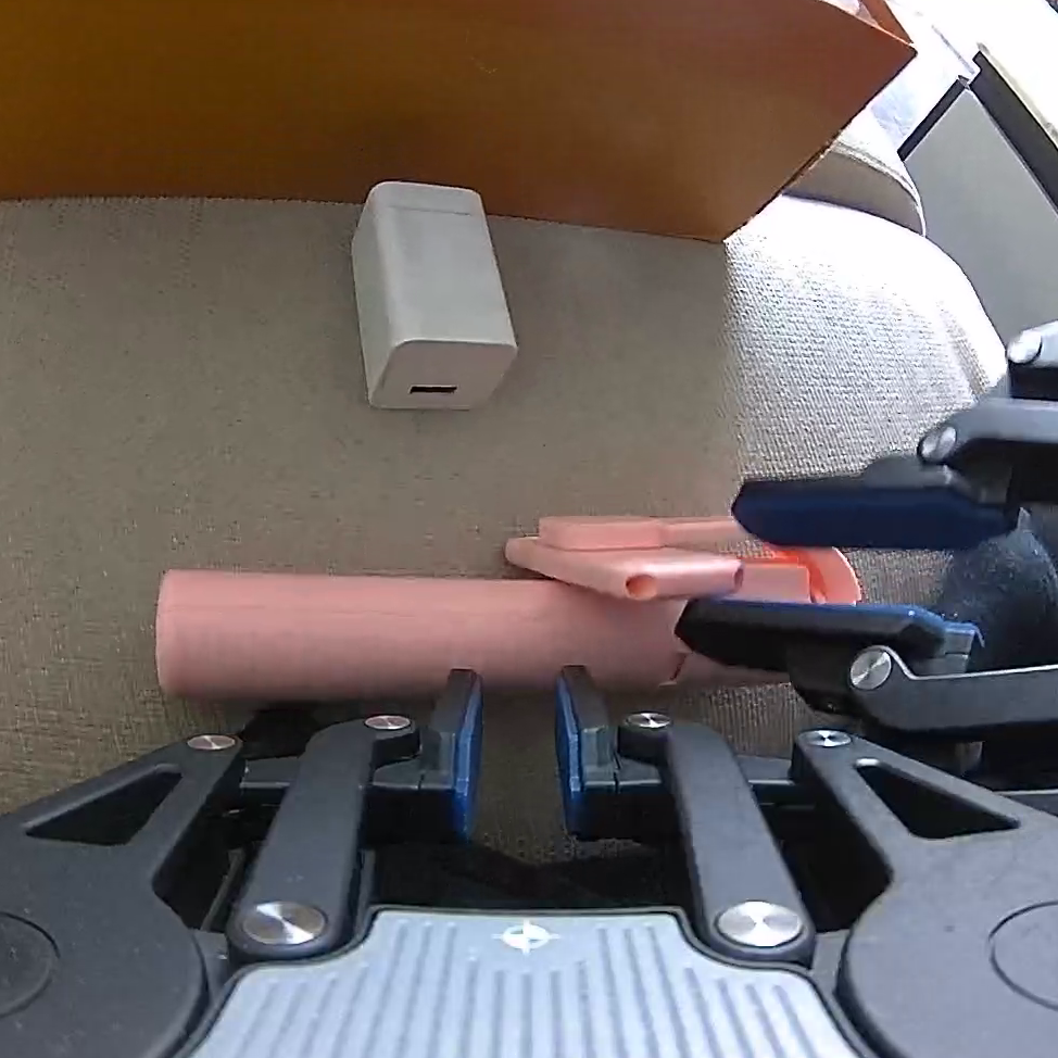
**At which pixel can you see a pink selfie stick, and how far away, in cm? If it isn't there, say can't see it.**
(410, 626), 16.3 cm

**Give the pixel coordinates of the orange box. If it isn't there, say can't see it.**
(301, 52)

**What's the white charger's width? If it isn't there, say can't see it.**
Probably around 4.0 cm.

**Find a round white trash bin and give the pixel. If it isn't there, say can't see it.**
can't see it

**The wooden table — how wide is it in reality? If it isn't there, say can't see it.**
can't see it

